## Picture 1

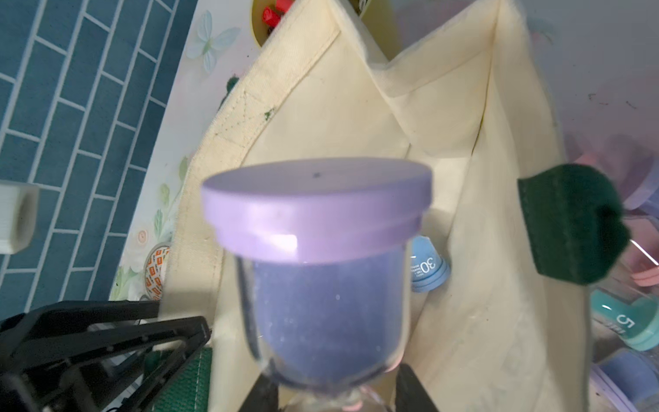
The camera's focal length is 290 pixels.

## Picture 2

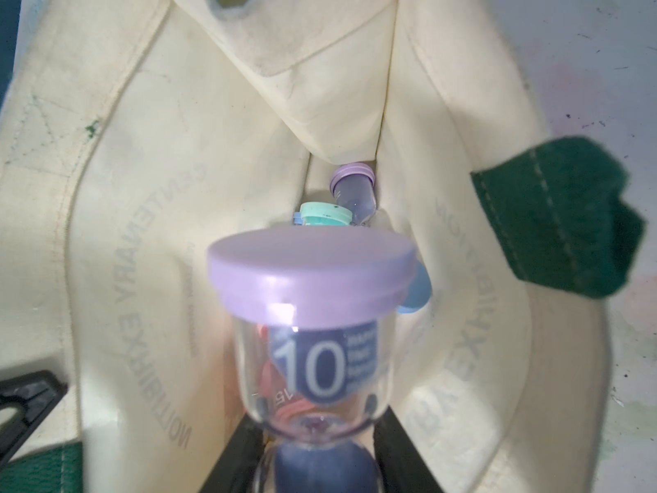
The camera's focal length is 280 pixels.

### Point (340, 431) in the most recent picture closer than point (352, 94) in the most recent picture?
Yes

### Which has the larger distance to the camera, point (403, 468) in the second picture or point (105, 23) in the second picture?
From the camera's viewpoint, the farther of point (403, 468) in the second picture and point (105, 23) in the second picture is point (105, 23) in the second picture.

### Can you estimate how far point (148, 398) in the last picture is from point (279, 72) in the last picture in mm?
From point (279, 72) in the last picture to point (148, 398) in the last picture it is 190 mm.

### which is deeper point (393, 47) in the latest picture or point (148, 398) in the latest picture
Of point (393, 47) in the latest picture and point (148, 398) in the latest picture, the more remote from the camera is point (148, 398) in the latest picture.

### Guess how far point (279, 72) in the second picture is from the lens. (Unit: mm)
Point (279, 72) in the second picture sits 121 mm from the camera.

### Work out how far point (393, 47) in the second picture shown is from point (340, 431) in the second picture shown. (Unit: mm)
As the crow flies, point (393, 47) in the second picture shown to point (340, 431) in the second picture shown is 123 mm.

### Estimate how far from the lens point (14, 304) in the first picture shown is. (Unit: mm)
The z-distance from the camera to point (14, 304) in the first picture shown is 454 mm.

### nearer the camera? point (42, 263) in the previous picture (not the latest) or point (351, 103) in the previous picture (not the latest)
Point (42, 263) in the previous picture (not the latest) and point (351, 103) in the previous picture (not the latest) differ in depth, and the closer of them is point (351, 103) in the previous picture (not the latest).

